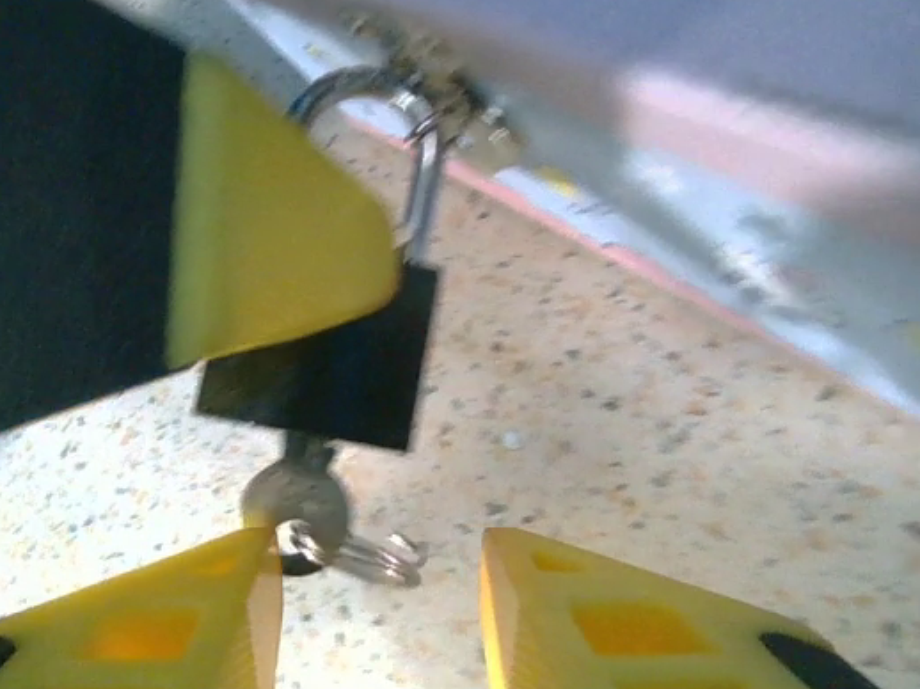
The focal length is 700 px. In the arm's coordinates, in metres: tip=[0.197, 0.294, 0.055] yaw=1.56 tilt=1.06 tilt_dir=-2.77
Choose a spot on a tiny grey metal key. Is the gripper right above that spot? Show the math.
Tiny grey metal key: at (293, 501)
Where the gripper would land: (518, 591)
Gap right in the picture ≈ -0.010 m
Gap up in the picture ≈ 0.009 m
Picture right, in the arm's axes = (cos(yaw), sin(yaw)) = (cos(1.56), sin(1.56)) = (0.011, 1.000)
Picture up, in the arm's axes = (-sin(yaw), cos(yaw)) = (-1.000, 0.011)
Move = gap right · picture right + gap up · picture up = -0.010 · (0.011, 1.000) + 0.009 · (-1.000, 0.011) = (-0.009, -0.010) m
New position = tip + move = (0.197, 0.294) + (-0.009, -0.010) = (0.188, 0.284) m
Distance to move = √((-0.009)² + (-0.010)²) = 0.013 m
Lined up (within 0.02 m)? 0.013 < 0.02, so yes
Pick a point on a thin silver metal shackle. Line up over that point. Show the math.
Thin silver metal shackle: at (423, 190)
Where the gripper would land: (518, 591)
Gap right in the picture ≈ 0.012 m, ignoring height (the point only appears left of the landing spot because of the viewpoint)
Gap up in the picture ≈ 0.053 m
Picture right, in the arm's axes = (cos(yaw), sin(yaw)) = (cos(1.56), sin(1.56)) = (0.011, 1.000)
Picture up, in the arm's axes = (-sin(yaw), cos(yaw)) = (-1.000, 0.011)
Move = gap right · picture right + gap up · picture up = 0.012 · (0.011, 1.000) + 0.053 · (-1.000, 0.011) = (-0.053, 0.013) m
New position = tip + move = (0.197, 0.294) + (-0.053, 0.013) = (0.144, 0.307) m
Distance to move = √((-0.053)² + 0.013²) = 0.055 m
Lined up to begin with (within 0.02 m)? 0.055 ≥ 0.02, so no
